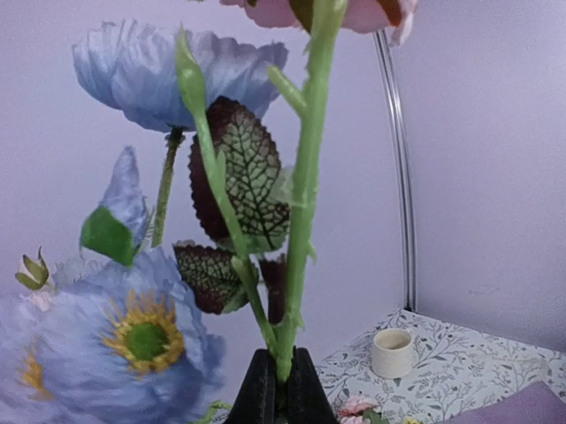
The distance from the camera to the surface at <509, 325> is 24.4 inches.
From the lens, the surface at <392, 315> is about 33.2 inches away.
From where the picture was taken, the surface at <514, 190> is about 22.5 inches away.
